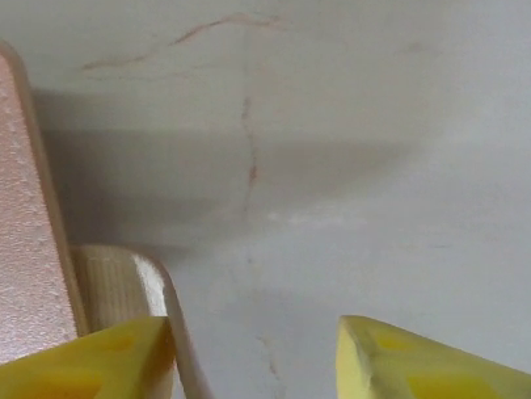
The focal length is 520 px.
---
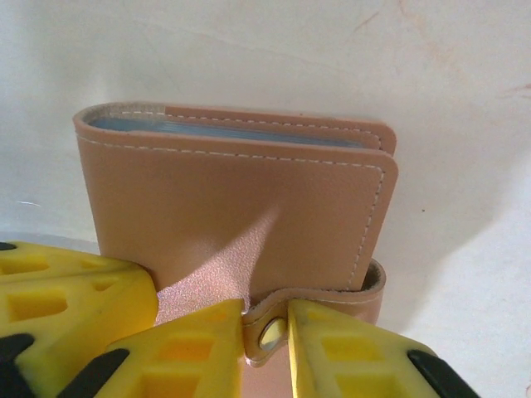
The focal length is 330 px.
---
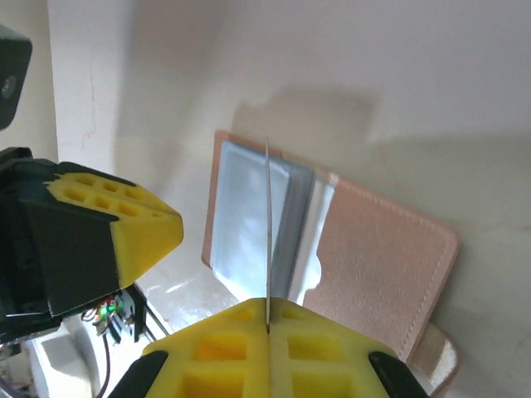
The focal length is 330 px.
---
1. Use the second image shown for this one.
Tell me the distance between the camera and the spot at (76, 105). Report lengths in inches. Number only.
3.4
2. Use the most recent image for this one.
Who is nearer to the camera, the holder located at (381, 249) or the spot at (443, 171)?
spot at (443, 171)
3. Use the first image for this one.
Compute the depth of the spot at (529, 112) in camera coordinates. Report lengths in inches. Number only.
4.4
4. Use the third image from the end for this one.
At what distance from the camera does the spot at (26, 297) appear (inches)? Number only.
3.9
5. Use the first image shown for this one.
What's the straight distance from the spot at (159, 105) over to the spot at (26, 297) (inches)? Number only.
1.9
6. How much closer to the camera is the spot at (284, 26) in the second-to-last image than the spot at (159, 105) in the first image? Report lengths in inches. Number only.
1.5
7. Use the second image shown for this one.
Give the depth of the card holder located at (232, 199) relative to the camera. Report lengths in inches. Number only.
3.0
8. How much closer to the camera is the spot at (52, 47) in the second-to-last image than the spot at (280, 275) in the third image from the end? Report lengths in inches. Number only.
2.0
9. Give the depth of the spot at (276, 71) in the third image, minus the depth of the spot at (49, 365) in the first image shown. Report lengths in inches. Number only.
4.2
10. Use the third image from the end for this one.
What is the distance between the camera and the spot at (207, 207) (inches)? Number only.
4.8
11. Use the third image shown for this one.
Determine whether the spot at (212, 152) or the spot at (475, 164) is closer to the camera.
spot at (475, 164)
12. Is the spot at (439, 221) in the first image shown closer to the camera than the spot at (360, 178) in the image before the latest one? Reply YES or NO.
NO
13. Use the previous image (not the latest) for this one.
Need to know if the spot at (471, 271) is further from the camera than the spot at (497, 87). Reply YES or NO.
YES
